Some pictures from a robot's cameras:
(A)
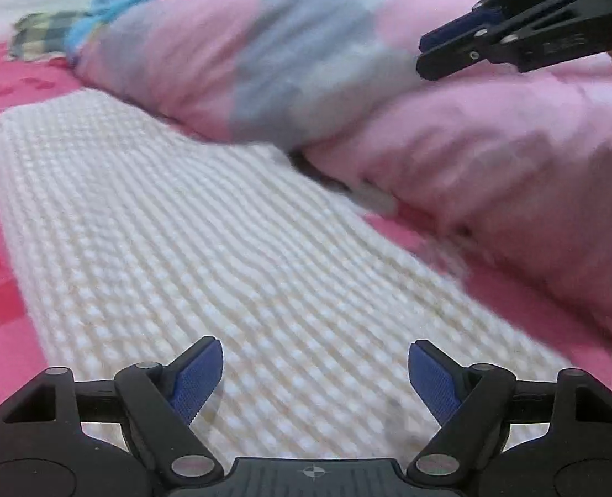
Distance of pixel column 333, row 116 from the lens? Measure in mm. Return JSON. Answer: {"value_mm": 353}
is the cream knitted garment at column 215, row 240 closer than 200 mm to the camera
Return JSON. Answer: {"value": false}
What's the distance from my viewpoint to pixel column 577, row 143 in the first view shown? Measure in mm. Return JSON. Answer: {"value_mm": 253}
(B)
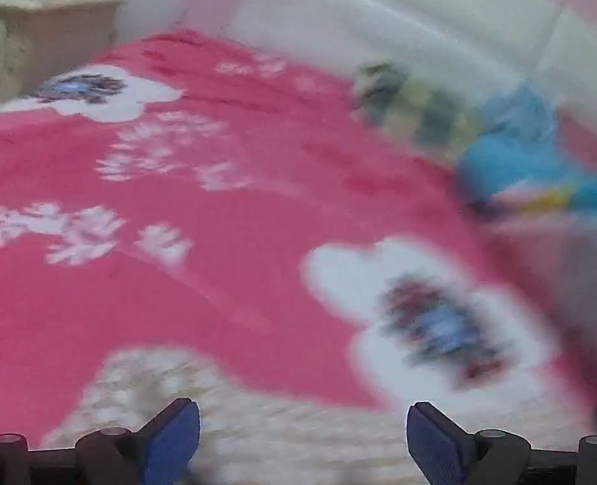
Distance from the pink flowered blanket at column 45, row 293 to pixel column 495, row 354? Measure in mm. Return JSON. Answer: {"value_mm": 339}
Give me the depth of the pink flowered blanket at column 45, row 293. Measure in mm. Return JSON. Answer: {"value_mm": 247}
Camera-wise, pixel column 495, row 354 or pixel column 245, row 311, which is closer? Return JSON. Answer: {"value": "pixel column 245, row 311"}
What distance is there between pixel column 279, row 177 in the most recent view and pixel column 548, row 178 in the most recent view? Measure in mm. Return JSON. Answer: {"value_mm": 307}
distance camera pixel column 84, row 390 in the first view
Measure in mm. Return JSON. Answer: {"value_mm": 81}
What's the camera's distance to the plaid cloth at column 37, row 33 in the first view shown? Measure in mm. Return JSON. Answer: {"value_mm": 680}
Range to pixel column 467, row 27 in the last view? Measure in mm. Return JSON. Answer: {"value_mm": 865}
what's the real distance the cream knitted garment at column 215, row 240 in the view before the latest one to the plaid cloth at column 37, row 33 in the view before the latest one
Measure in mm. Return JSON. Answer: {"value_mm": 824}
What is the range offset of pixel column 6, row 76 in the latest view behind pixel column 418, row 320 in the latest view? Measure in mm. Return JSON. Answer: {"value_mm": 308}
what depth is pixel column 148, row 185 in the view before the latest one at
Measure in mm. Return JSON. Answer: {"value_mm": 319}
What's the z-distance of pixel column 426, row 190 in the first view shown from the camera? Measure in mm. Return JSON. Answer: {"value_mm": 337}
